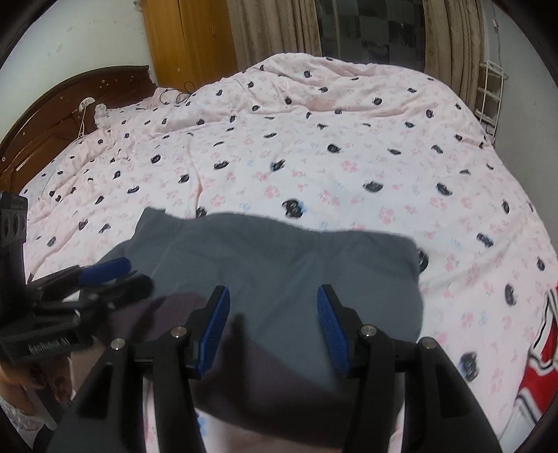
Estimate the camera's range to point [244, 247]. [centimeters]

It's 19.9 cm away.

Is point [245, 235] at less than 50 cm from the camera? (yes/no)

Yes.

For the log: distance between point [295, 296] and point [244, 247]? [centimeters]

Roughly 7.0 cm in a straight line.

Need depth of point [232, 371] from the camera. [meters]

That's 0.118 m.

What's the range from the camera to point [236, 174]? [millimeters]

The depth is 376 mm.

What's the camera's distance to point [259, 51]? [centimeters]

The depth is 143.8 cm.

